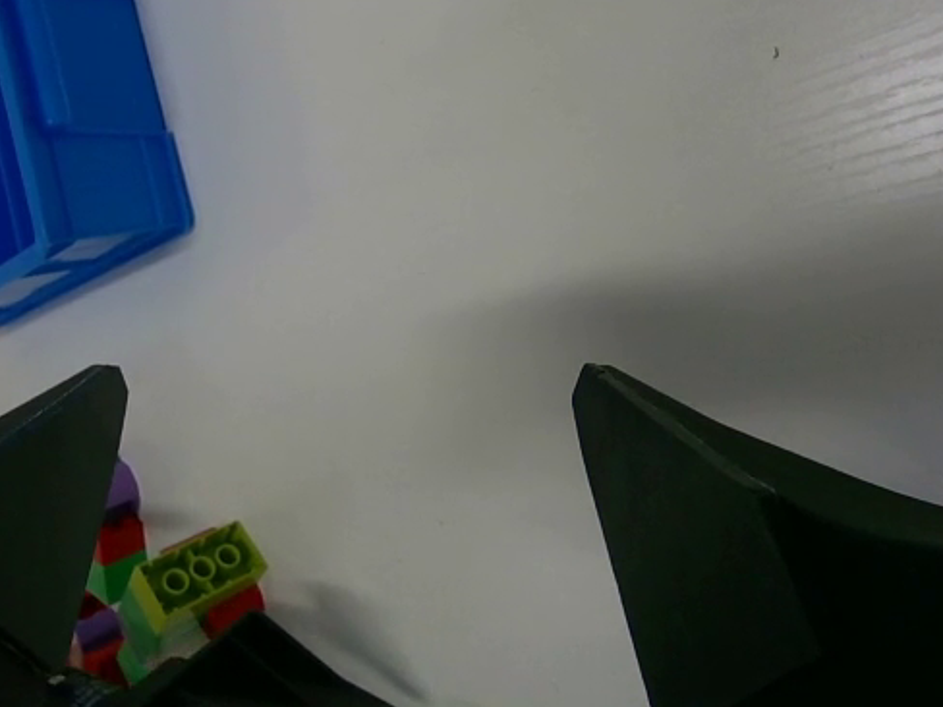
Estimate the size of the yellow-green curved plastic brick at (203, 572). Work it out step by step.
True span: about 6.7 cm
Edge pixels: (137, 606), (256, 546)
Apparent span = sqrt((256 - 137)^2 + (606 - 546)^2) = 133 px
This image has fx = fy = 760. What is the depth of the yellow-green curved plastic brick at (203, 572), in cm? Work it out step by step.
Distance = focal length * true span / apparent span = 760 * 6.7 / 133 = 38.3 cm
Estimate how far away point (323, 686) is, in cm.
32.4
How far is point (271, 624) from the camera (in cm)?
34.5
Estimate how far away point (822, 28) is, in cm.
19.0
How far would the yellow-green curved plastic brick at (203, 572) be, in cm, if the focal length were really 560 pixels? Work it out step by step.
Distance = focal length * true span / apparent span = 560 * 6.7 / 133 = 28.2 cm
